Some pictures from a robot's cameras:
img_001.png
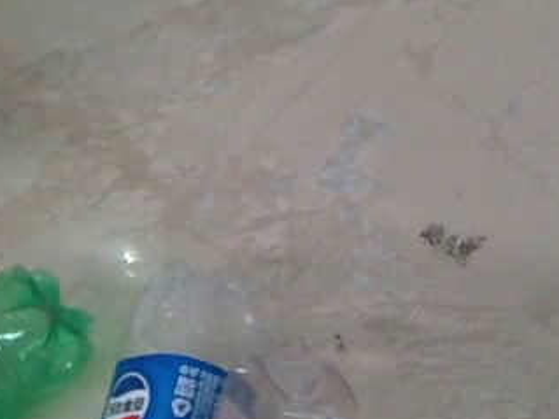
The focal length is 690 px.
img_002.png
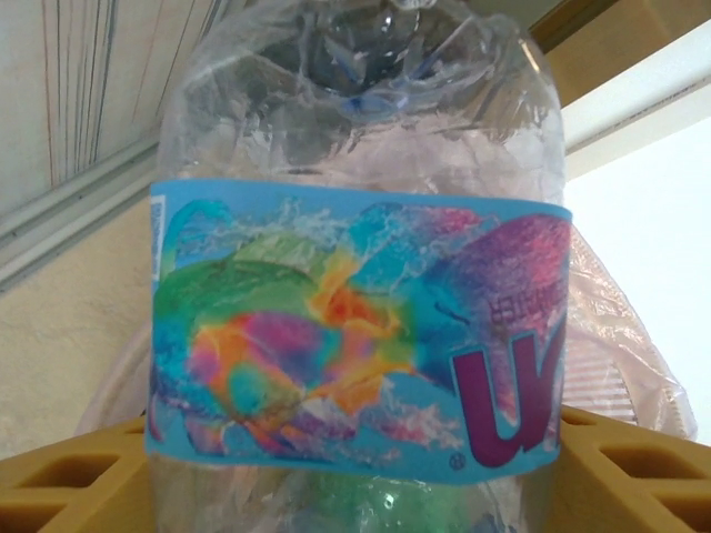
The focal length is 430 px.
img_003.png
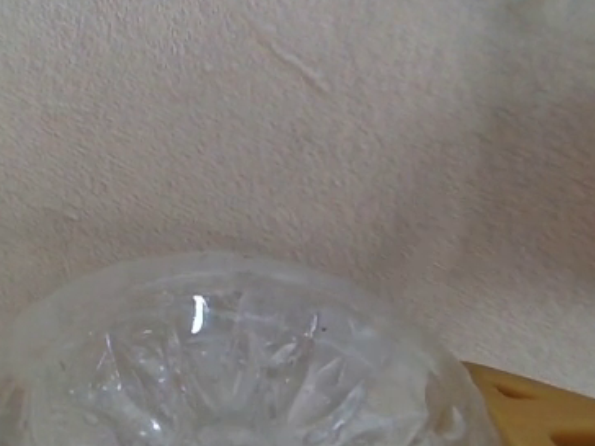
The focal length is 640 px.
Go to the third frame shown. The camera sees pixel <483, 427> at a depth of 8 cm.
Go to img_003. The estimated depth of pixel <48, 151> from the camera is 10 cm.
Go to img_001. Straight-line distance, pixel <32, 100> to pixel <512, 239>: 35 cm.
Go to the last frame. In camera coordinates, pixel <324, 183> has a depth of 10 cm.
